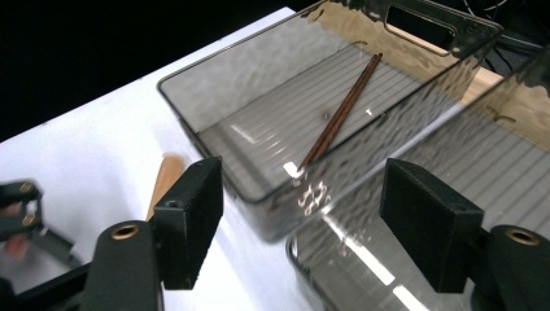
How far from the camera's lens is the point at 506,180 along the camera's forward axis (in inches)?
9.14

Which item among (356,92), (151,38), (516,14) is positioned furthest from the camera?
(516,14)

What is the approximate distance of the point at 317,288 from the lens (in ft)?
0.44

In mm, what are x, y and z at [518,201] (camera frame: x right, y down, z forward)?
(192, 36, 220)

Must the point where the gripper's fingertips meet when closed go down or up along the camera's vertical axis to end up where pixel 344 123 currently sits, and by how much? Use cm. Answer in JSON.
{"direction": "up", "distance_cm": 3.9}

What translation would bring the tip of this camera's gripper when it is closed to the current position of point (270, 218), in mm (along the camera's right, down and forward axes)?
(-12, 35, 74)

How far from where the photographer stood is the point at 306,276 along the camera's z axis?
137 mm

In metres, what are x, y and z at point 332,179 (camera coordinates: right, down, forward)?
(0.043, 0.018, 0.208)

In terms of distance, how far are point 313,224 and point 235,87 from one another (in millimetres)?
194

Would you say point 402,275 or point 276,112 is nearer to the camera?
point 402,275

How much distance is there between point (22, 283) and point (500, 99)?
42.3 cm

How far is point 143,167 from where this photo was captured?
0.29m

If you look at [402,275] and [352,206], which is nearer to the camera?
[352,206]

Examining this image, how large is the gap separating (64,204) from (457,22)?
1.356ft

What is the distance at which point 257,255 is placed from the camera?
0.729ft

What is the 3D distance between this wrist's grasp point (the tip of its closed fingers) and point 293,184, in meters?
0.06

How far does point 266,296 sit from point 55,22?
1.585ft

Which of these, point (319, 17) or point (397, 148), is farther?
point (319, 17)

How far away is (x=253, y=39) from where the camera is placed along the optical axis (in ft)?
0.91

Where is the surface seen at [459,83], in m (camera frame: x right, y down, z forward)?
(0.166, -0.065, 0.251)

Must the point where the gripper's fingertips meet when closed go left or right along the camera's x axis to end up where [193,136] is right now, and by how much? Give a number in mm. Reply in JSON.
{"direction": "left", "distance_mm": 67}

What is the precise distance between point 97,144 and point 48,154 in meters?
0.06

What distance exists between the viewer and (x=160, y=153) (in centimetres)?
29.6

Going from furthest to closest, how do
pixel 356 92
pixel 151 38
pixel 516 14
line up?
1. pixel 516 14
2. pixel 151 38
3. pixel 356 92

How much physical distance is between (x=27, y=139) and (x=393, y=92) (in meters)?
0.43

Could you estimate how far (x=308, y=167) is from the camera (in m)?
0.17

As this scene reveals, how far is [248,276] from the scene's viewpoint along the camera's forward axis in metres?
0.21
